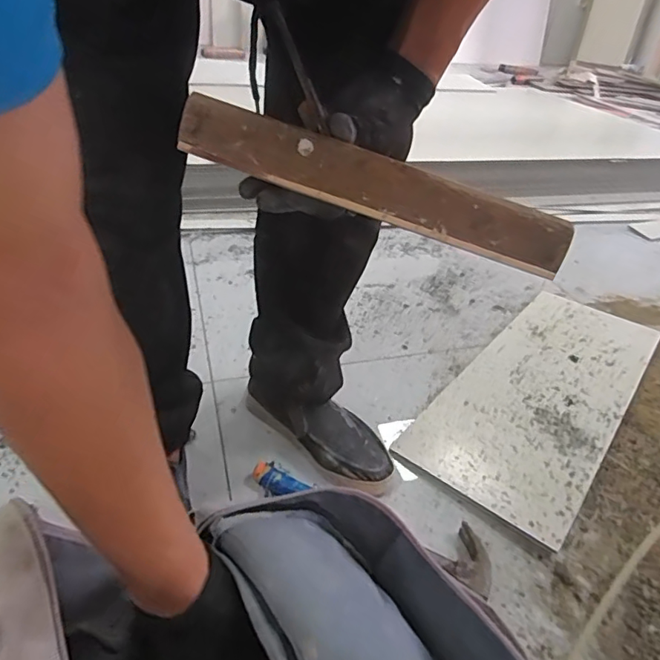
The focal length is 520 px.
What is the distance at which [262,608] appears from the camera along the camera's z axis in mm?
348

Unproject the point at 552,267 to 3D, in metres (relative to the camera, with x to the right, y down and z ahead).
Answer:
(0.156, -0.045, 0.357)

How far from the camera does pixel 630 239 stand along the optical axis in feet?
4.503

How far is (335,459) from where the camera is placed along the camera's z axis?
673mm

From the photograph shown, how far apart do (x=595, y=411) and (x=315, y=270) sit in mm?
499

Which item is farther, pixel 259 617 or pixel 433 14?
pixel 433 14

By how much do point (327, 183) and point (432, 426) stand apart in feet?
1.623

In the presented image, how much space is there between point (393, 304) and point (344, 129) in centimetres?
68.9

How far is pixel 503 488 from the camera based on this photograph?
0.679 metres

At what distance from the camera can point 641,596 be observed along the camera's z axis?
1.940 ft

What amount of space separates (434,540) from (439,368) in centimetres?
31.7

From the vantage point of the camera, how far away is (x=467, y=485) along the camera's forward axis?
0.686 meters

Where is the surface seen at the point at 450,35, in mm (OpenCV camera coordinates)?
(98, -240, 395)

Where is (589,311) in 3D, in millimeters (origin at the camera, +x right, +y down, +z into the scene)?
(514, -42, 1019)

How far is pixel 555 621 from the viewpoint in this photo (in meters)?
0.566

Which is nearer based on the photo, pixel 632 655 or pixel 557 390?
pixel 632 655

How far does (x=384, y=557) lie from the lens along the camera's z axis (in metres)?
0.449

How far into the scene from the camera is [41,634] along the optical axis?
0.289 m

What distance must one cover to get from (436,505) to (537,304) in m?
0.546

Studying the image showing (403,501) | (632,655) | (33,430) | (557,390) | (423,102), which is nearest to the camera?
(33,430)

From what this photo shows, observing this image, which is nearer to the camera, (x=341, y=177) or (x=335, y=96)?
(x=341, y=177)

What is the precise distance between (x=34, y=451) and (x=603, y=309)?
107.0 centimetres

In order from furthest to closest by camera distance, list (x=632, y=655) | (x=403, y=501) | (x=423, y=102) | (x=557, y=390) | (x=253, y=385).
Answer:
(x=557, y=390) → (x=253, y=385) → (x=403, y=501) → (x=632, y=655) → (x=423, y=102)
